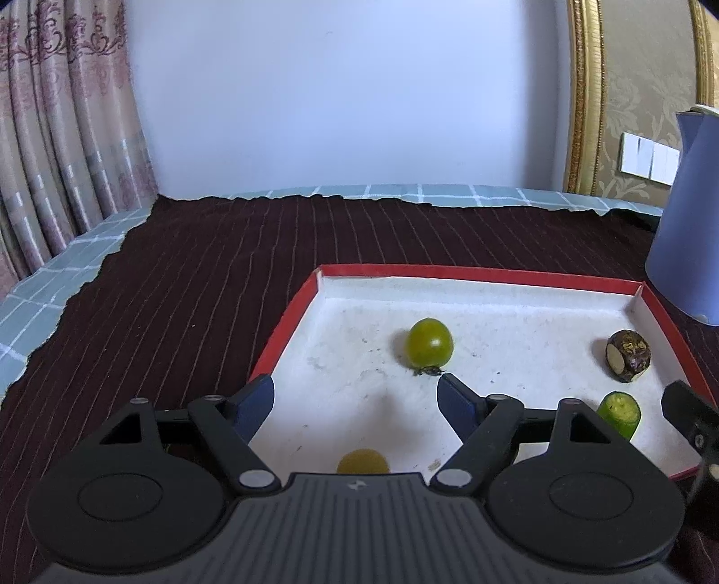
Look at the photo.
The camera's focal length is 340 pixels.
**Which lies at a shorter distance from the camera: the spot at (485, 517) or the spot at (339, 107)? Use a full sentence.**
Weighing the spot at (485, 517) against the spot at (339, 107) for camera distance, the nearer is the spot at (485, 517).

**i need the depth for the spot at (87, 268)
Use a full sentence.**
Looking through the camera, the spot at (87, 268) is about 430 mm away.

**Taking depth into account, what's the distance between the spot at (87, 268) and the spot at (431, 347)? Use a full sentence.**
A straight line from the spot at (87, 268) to the spot at (431, 347) would be 549 mm long.

**In this picture, how far from the camera is the spot at (412, 342)? Use a full sentence.**
The spot at (412, 342) sits 222 mm from the camera.

**Which of the spot at (338, 323) and the spot at (431, 347) is at the greater distance from the camera? Use a full sentence.**
Of the spot at (338, 323) and the spot at (431, 347), the more distant from the viewpoint is the spot at (338, 323).

**What depth does the camera see the spot at (620, 177) at? Use a full sentence.**
The distance between the lens and the spot at (620, 177) is 530 mm.

